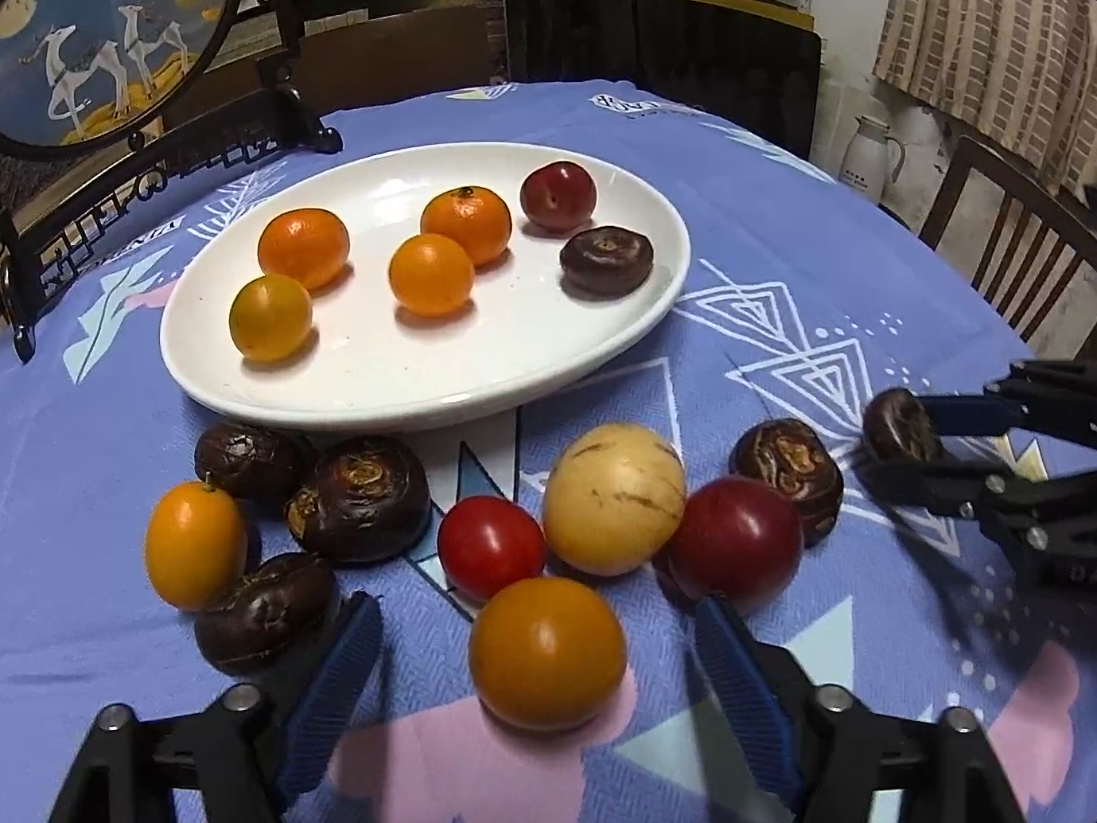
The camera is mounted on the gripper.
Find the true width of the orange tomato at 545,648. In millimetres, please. 35 millimetres
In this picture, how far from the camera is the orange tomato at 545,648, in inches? 4 inches
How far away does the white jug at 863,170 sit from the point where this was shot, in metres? 0.92 metres
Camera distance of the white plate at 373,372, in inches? 7 inches
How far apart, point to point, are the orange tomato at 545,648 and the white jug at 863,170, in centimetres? 148 centimetres
